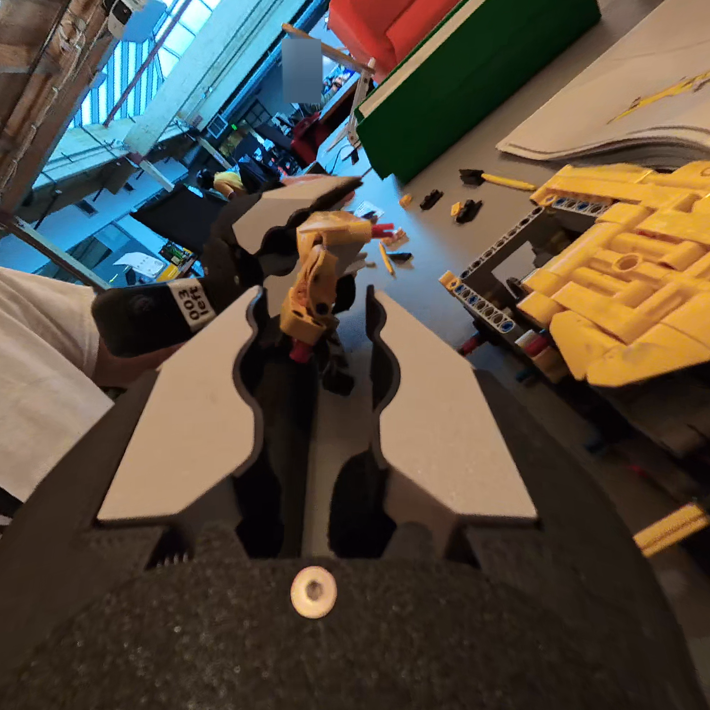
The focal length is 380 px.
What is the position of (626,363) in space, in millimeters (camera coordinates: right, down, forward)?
(67, 1, 104)

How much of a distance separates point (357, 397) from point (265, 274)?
0.370 ft

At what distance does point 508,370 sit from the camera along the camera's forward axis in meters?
0.212

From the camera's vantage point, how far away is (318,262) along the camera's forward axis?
12.4 cm

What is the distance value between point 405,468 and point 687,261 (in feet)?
0.330

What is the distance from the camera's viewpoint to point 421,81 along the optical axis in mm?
434

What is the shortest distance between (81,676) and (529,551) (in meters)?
0.061

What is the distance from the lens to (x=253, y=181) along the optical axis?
3942mm

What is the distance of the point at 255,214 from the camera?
219 millimetres

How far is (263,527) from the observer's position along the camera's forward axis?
234 mm

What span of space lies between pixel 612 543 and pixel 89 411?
40.7 cm

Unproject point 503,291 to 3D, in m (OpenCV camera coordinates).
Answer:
(0.083, -0.037, 0.224)

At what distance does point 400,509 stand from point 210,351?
0.059 metres

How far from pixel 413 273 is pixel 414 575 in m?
0.317

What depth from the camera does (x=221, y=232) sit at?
9.77 inches

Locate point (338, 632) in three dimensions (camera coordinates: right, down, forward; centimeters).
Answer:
(-0.3, 3.3, 4.8)

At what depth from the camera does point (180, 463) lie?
0.070 metres

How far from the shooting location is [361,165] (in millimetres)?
802
